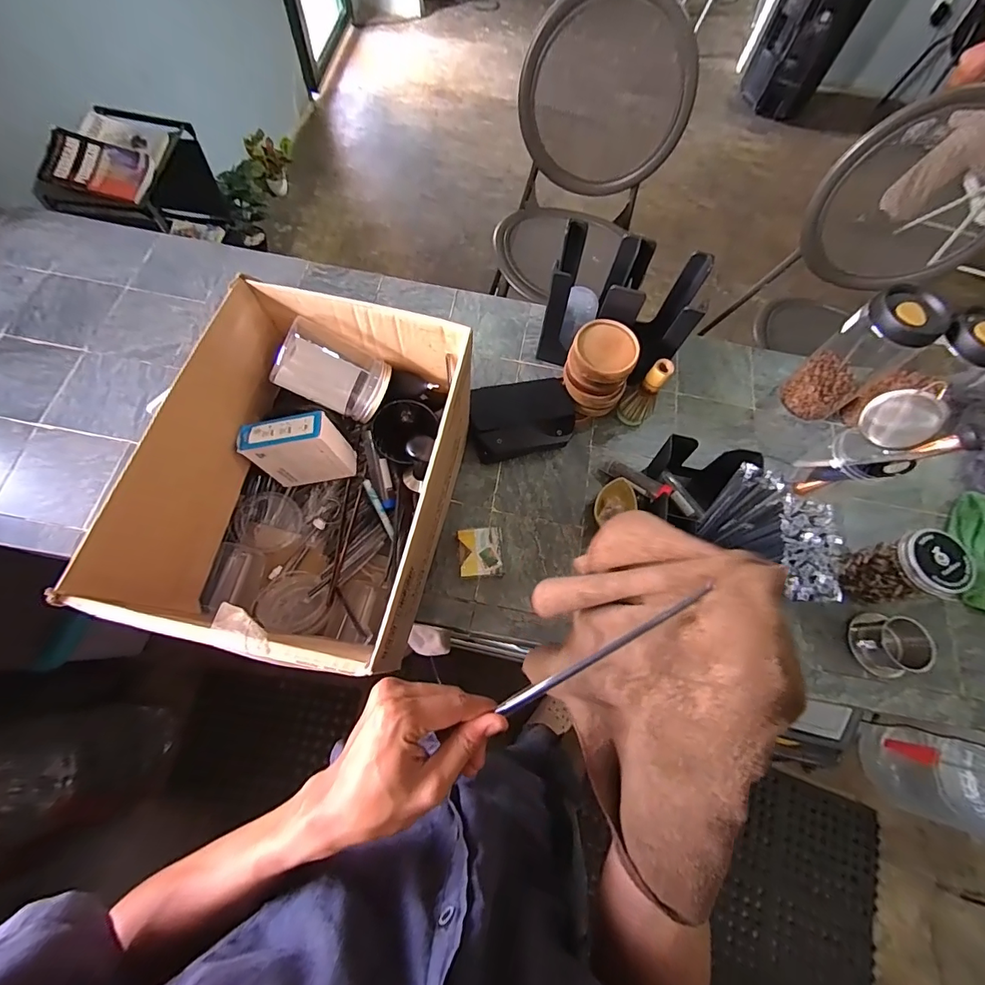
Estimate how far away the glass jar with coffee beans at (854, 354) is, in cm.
72.9
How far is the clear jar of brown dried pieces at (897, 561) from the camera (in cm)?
64.6
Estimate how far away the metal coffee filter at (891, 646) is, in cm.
64.5
